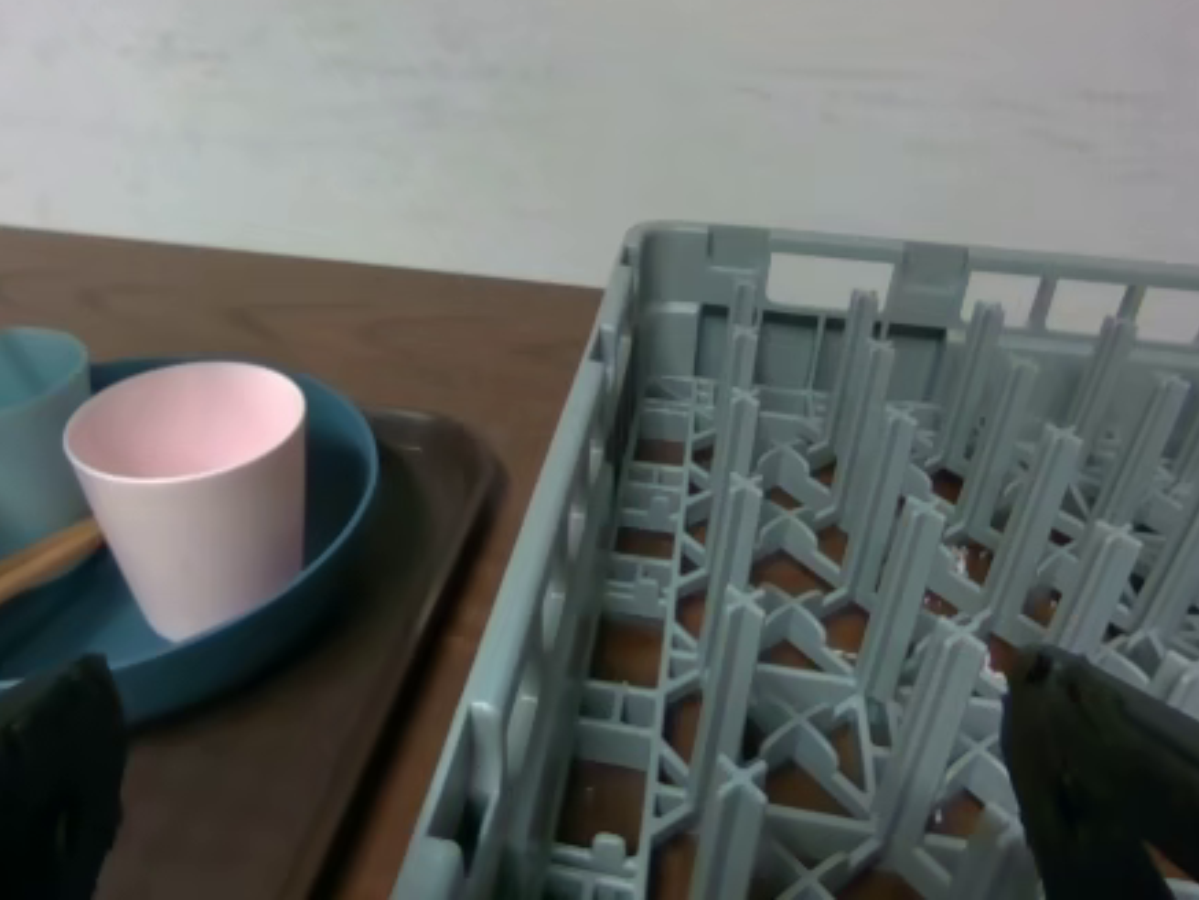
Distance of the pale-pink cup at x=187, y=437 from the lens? about 32.4 cm
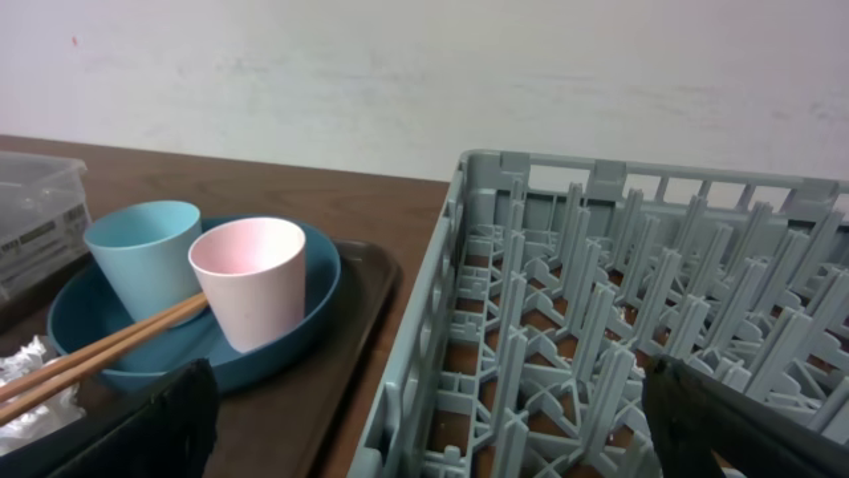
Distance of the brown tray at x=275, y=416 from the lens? about 28.3 cm
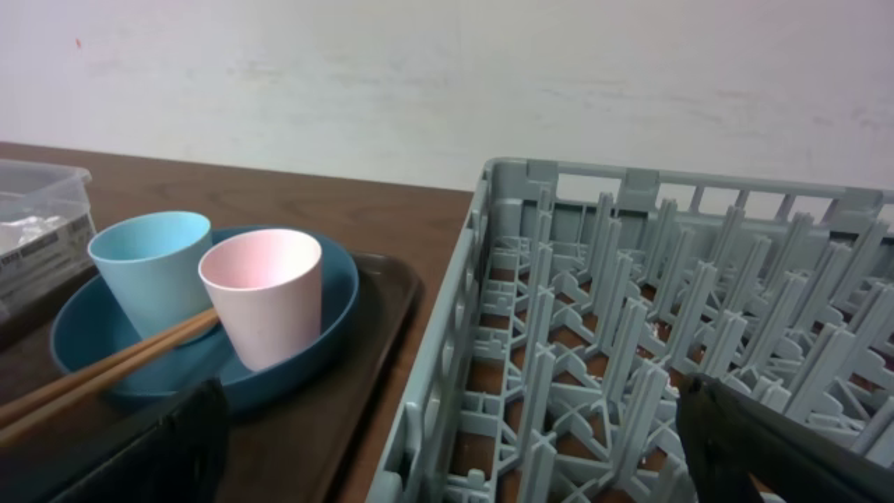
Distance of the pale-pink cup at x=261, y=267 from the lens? about 32.4 cm
